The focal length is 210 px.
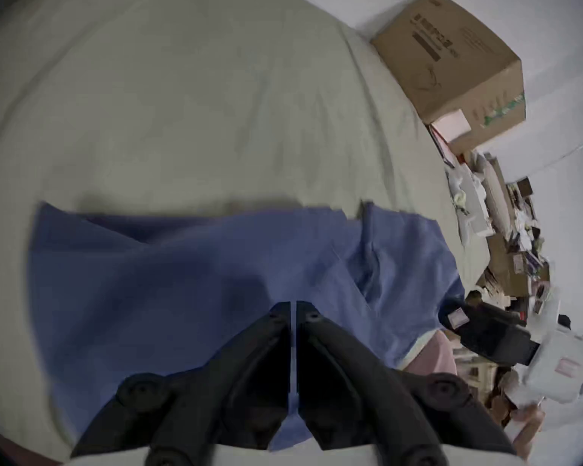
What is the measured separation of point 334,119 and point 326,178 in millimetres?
110

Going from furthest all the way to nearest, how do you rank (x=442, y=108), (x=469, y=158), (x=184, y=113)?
1. (x=469, y=158)
2. (x=442, y=108)
3. (x=184, y=113)

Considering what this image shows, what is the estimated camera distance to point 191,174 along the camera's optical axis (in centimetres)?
14.2

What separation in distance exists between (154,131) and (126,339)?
14.8 centimetres

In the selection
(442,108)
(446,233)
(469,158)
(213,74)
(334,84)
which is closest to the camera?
(213,74)

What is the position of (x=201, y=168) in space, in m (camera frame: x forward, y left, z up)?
(0.148, 0.068, 0.048)

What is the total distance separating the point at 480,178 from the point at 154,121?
3.458 ft

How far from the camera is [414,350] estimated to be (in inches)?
9.19

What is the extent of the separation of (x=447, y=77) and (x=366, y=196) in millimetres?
742

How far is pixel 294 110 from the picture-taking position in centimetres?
22.3

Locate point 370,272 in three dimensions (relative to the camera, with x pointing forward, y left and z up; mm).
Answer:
(195, -76, -39)

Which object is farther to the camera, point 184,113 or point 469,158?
point 469,158

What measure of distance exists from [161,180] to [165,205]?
0.019m

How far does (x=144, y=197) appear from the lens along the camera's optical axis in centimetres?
12.1

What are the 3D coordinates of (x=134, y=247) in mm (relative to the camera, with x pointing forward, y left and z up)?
(109, 95, -11)

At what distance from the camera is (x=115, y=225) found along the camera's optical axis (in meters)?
0.107

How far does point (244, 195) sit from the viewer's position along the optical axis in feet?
0.532

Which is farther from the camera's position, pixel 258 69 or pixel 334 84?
pixel 334 84

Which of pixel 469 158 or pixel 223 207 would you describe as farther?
pixel 469 158

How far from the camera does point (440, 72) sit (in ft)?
1.690

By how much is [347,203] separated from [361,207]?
0.077ft

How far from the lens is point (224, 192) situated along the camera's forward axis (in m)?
0.154

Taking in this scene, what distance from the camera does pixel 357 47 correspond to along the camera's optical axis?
1.713 feet
